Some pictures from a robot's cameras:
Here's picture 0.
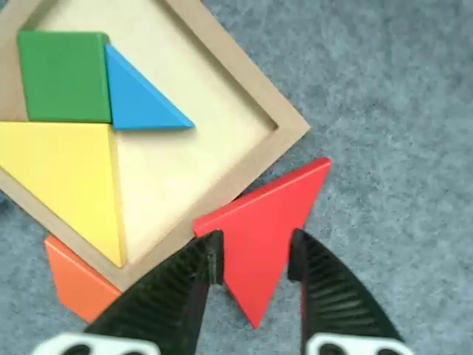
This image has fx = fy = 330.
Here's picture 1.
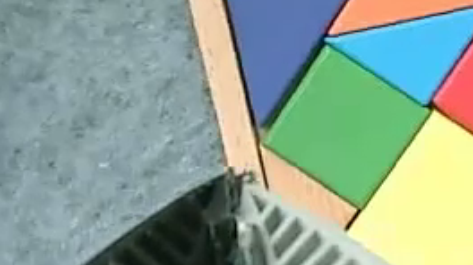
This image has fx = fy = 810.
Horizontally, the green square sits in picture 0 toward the left.
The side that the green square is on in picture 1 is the right.
